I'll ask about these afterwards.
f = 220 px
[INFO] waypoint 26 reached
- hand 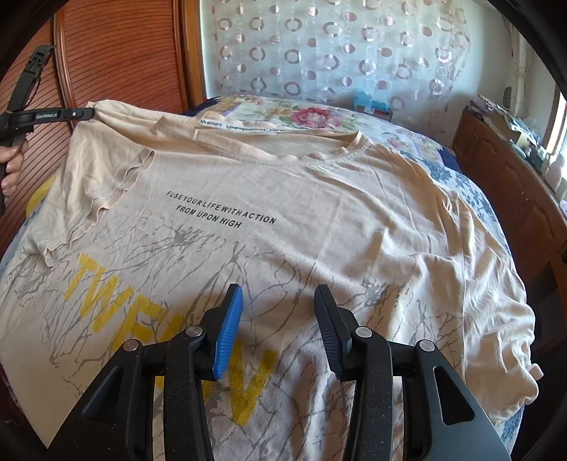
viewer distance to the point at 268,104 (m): 1.094
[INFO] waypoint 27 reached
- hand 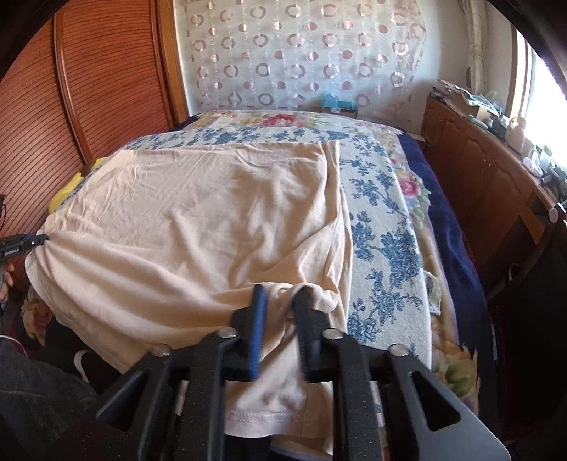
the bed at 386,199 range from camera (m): 0.255
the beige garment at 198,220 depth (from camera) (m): 0.235
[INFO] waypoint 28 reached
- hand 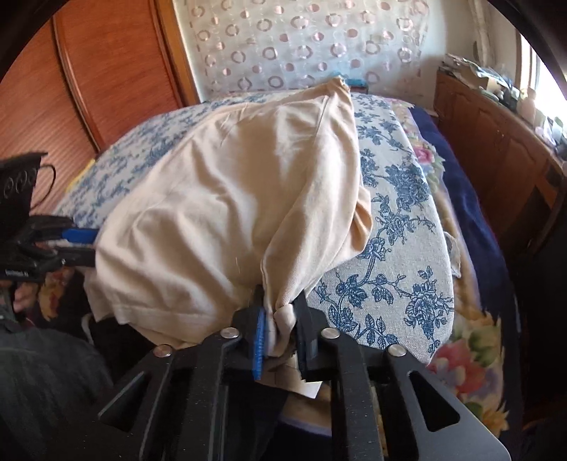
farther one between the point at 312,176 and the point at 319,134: point at 319,134
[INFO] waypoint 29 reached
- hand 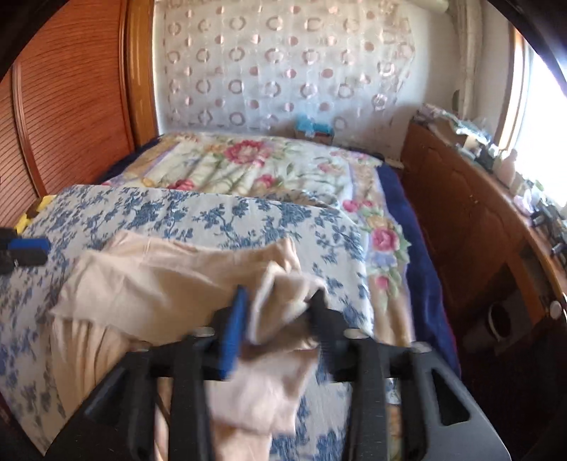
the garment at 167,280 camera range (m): 0.166
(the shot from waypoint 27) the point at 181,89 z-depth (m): 1.790
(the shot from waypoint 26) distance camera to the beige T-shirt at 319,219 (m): 0.165
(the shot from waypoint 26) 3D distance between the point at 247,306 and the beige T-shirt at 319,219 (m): 0.085
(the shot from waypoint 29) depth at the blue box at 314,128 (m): 1.631
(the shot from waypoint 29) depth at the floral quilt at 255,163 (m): 0.976
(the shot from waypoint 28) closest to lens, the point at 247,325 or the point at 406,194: point at 247,325
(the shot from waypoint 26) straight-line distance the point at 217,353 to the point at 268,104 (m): 1.292
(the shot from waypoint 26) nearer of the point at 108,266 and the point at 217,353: point at 217,353
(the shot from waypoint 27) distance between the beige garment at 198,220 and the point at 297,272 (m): 0.137
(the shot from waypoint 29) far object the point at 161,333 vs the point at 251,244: point at 251,244
